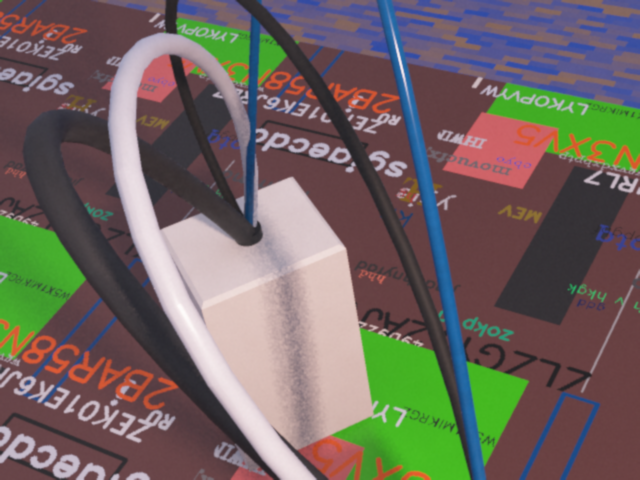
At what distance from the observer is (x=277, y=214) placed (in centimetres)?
52.6

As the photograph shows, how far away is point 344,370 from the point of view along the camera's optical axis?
555 millimetres

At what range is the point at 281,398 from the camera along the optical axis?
21.54 inches

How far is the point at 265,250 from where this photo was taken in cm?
51.0

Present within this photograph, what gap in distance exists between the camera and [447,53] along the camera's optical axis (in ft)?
7.459

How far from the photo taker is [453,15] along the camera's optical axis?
2.367m

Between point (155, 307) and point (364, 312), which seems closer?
point (155, 307)

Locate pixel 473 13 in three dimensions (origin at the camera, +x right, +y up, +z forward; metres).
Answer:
(0.309, 0.456, 2.362)

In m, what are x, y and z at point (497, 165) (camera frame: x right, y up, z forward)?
(0.108, 0.045, 0.713)

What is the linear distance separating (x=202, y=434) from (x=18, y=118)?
32.8cm

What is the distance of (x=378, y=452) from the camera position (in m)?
0.570

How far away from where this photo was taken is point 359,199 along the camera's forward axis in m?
0.708

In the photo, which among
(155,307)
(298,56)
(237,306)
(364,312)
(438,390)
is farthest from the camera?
(364,312)

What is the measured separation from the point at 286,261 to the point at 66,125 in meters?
0.176

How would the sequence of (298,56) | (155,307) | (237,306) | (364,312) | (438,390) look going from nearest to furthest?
1. (155,307)
2. (298,56)
3. (237,306)
4. (438,390)
5. (364,312)

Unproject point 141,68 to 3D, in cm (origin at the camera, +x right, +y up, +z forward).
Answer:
(-4.4, 4.2, 29.0)

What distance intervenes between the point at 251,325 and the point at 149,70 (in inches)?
14.90

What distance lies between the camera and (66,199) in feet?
0.985

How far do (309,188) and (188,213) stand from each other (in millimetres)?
76

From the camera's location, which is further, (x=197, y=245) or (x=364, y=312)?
(x=364, y=312)

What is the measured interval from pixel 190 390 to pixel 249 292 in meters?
0.199

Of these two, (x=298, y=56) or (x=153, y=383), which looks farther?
(x=153, y=383)

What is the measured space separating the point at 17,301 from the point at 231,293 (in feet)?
0.769
